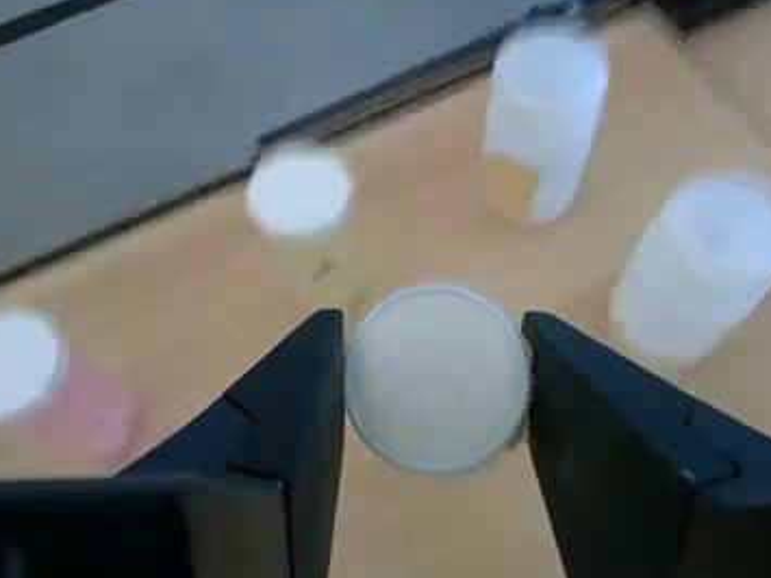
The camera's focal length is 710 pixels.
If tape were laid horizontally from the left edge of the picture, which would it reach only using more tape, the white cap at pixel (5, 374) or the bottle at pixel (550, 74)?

The bottle.

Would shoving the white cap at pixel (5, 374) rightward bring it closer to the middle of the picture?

Yes.

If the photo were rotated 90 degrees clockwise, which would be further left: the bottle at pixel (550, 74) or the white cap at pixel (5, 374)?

The white cap.

